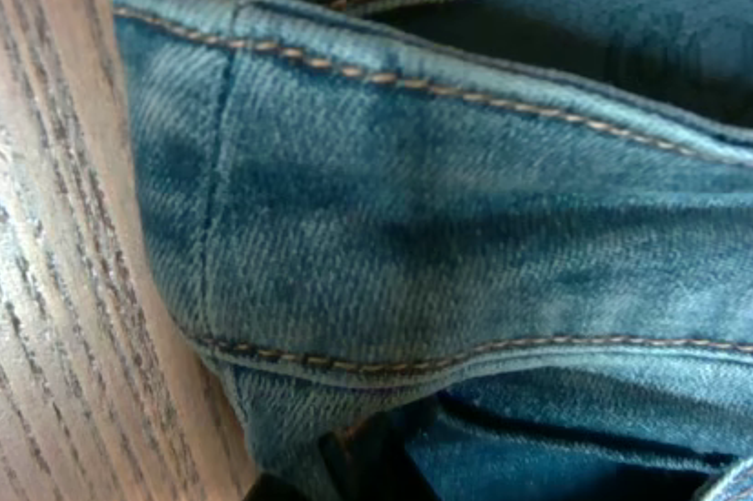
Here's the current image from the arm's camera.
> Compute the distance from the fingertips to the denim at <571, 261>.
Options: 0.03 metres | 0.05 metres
0.05 metres
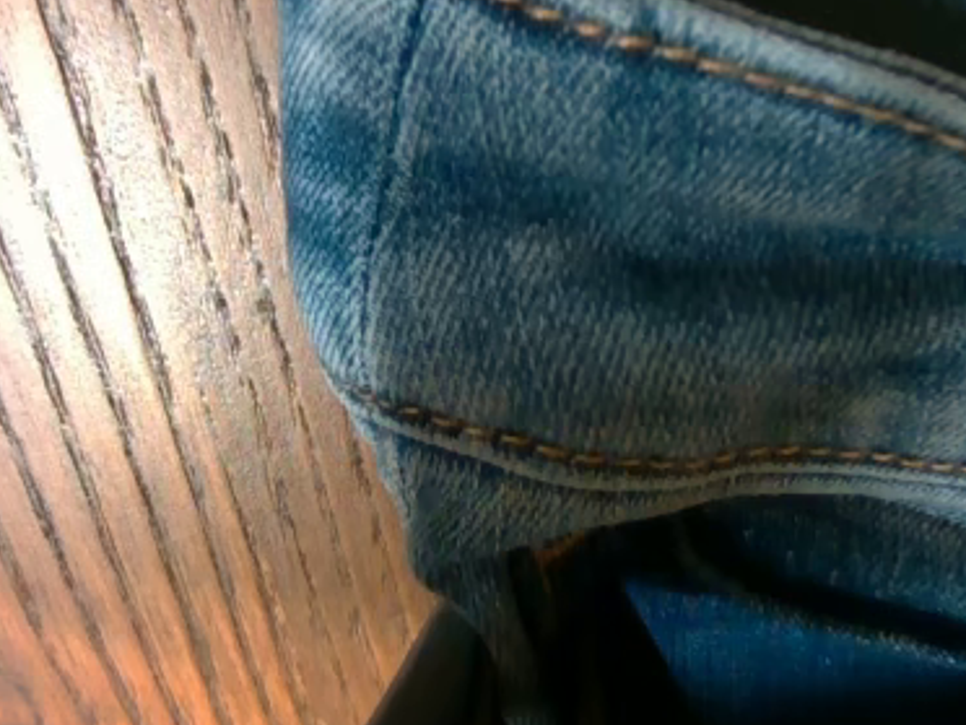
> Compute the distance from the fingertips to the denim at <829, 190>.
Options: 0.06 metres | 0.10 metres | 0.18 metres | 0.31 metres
0.06 metres
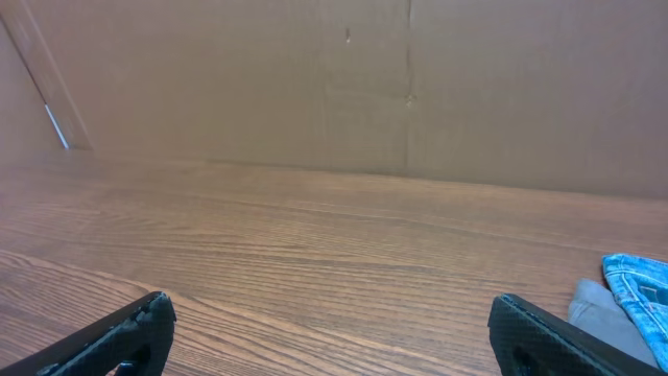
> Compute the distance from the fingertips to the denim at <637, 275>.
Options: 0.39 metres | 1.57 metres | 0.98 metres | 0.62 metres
0.39 metres
